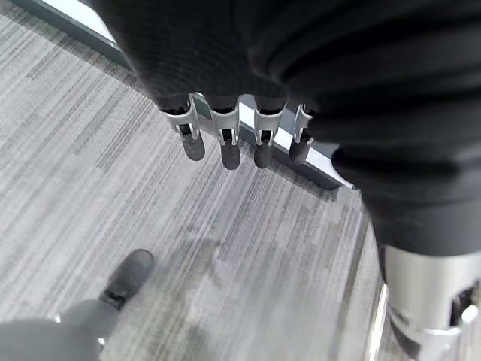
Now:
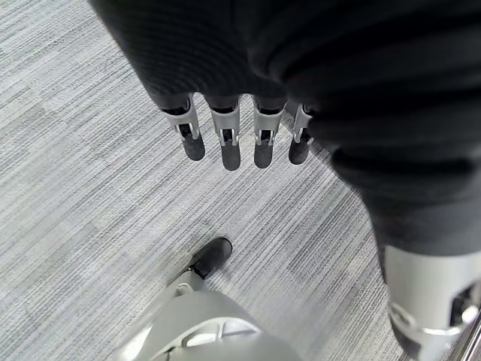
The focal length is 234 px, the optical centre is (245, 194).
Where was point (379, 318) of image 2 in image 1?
[316, 274]
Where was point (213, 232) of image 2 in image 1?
[126, 246]
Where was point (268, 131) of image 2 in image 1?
on the gripper
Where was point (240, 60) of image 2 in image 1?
on the gripper
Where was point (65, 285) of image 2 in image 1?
out of view
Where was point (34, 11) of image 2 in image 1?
out of view
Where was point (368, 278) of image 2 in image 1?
[297, 241]
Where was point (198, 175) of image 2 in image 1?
[91, 191]
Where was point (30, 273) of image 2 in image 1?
out of view
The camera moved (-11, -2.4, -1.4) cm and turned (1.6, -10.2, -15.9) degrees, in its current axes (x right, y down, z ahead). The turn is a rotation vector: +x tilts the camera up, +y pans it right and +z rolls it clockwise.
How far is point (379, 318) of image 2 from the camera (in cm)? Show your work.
Same point in image 1: (316, 274)
Lens distortion: small
With the camera's turn undone = (316, 274) rotated by (-1.6, 10.2, 15.9) degrees = (337, 311)
Disparity in x = 337 − 379 = -42 px
Pixels from centre = 337 − 245 = 92 px
Depth = (focal length × move right − pixels from centre × move ahead) ÷ disparity = (234 × (-11) − 92 × (-1.4)) ÷ (-42) = (-2574 − (-128.8)) ÷ (-42) = -2445.2 ÷ (-42) = 58.2 cm
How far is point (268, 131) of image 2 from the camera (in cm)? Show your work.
Same point in image 1: it moves with the camera, so can't triangulate
Estimated depth ≈ 15.9 cm
